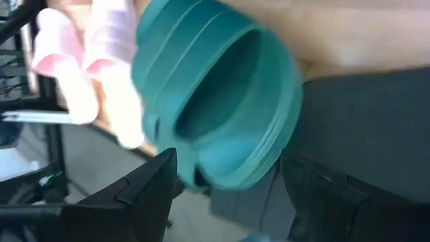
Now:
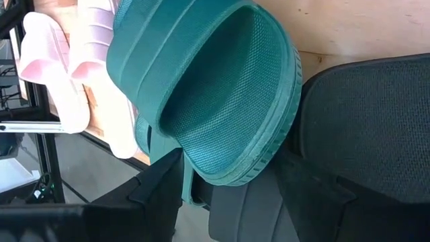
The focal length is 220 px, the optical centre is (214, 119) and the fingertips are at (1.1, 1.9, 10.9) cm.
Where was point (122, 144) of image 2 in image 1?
[130, 134]
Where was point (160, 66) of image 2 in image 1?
[178, 78]
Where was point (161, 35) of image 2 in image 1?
[180, 50]
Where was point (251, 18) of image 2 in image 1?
[258, 39]
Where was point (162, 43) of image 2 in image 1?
[181, 57]
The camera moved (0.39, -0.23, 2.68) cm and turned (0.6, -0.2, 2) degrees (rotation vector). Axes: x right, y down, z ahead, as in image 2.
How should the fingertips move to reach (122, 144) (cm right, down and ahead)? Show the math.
Match in image 1: (130, 134)
Lens distortion: small
With the camera's turn undone = (130, 134) rotated by (-0.6, 0.2, -2) degrees = (131, 139)
Shift in x = 131 - 122 = 9 px, too small to triangulate
Estimated depth ~ 31.2 cm
Right of the camera = (x - centre x) * depth / focal length = (122 - 214) * 31.2 / 220 = -13.0 cm
Down from the camera = (y - centre y) * depth / focal length = (144 - 119) * 31.2 / 220 = 3.5 cm
Offset = (right, down, depth) - fingertips = (-13.0, 3.5, 31.2) - (1.1, 1.9, 10.9) = (-14.1, 1.6, 20.3) cm
Between the fingers? no
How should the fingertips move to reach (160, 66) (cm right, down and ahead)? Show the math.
Match in image 1: (178, 78)
Lens distortion: small
With the camera's turn undone = (178, 78) rotated by (-0.6, 0.2, -2) degrees = (177, 82)
Shift in x = 177 - 160 = 17 px
Pixels from centre = 177 - 214 = -37 px
Depth = (focal length * move right - pixels from centre * move ahead) / shift = (220 * 0.39 - (-37) * 2.68) / 17 = (85.8 - (-99.16)) / 17 = 184.96 / 17 = 10.9 cm
Right of the camera = (x - centre x) * depth / focal length = (160 - 214) * 10.9 / 220 = -2.7 cm
Down from the camera = (y - centre y) * depth / focal length = (66 - 119) * 10.9 / 220 = -2.6 cm
Offset = (right, down, depth) - fingertips = (-2.7, -2.6, 10.9) - (1.1, 1.9, 10.9) = (-3.8, -4.5, 0.0) cm
Between the fingers? no
